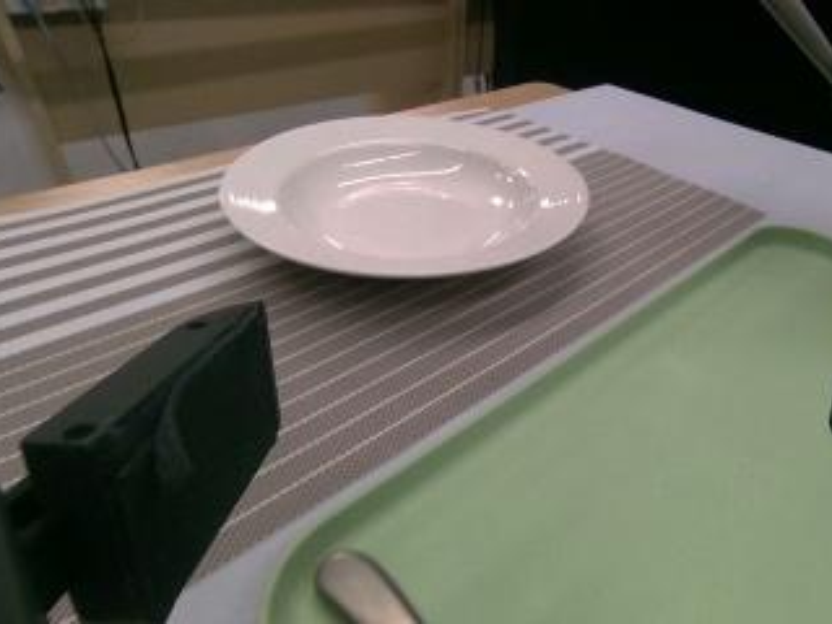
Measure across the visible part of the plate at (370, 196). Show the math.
Physical size ≈ 20.4 cm
Opposite edges: (219, 197), (586, 197)
Apparent size = 586 - 219 = 367 px
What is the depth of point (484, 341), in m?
0.277
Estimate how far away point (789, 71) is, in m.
1.022
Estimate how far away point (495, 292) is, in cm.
31.0
